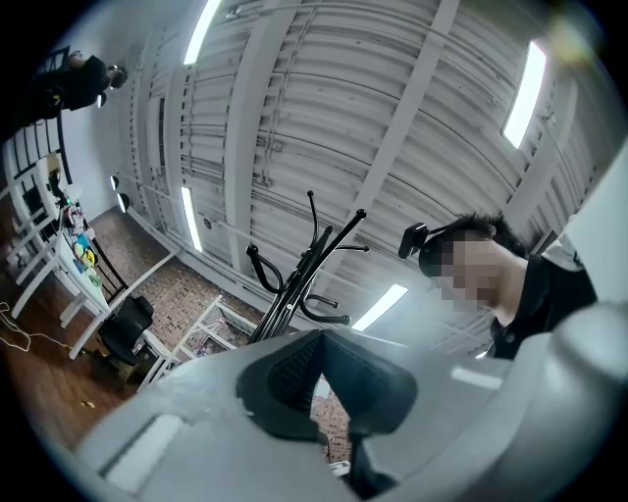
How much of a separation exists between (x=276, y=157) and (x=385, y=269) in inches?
85.13

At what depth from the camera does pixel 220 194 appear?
219.2 centimetres

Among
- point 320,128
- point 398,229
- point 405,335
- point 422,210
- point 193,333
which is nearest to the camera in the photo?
point 320,128

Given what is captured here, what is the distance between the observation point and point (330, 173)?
157.8cm

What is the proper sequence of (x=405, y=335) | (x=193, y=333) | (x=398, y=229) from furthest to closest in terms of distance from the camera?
1. (x=405, y=335)
2. (x=193, y=333)
3. (x=398, y=229)

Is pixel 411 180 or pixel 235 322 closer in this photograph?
pixel 411 180

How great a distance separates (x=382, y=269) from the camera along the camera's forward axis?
83.55 inches

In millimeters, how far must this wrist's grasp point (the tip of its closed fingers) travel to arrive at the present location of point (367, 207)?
1524

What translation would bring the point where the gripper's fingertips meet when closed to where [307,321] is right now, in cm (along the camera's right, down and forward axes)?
(-28.7, 130.3, 284.0)

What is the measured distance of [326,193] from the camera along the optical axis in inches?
68.50

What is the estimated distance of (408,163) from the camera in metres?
1.26

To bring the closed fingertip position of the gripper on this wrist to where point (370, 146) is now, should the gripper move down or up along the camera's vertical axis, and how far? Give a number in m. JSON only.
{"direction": "up", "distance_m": 1.203}

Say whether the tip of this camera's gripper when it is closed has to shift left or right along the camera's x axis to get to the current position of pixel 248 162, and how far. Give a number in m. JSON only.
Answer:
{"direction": "left", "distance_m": 0.960}

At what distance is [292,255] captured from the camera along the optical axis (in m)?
2.45

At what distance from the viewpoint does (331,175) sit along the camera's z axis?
1.60 meters

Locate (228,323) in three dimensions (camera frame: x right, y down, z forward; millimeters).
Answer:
(-1761, 1264, 2399)

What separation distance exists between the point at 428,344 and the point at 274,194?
4.62 m

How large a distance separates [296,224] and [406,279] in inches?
74.13

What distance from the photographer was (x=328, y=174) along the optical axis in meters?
1.59

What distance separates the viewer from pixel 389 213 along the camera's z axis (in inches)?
64.55

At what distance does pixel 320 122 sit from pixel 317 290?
2349 millimetres

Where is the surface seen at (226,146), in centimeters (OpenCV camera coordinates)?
(-113.7, -132.8, 135.0)

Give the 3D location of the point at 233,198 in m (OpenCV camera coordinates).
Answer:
(-1.191, -0.792, 1.756)

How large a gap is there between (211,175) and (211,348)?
300.7 cm

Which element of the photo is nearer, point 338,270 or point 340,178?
point 340,178

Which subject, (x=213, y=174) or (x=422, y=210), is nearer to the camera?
(x=422, y=210)

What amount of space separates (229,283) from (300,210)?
2375 mm
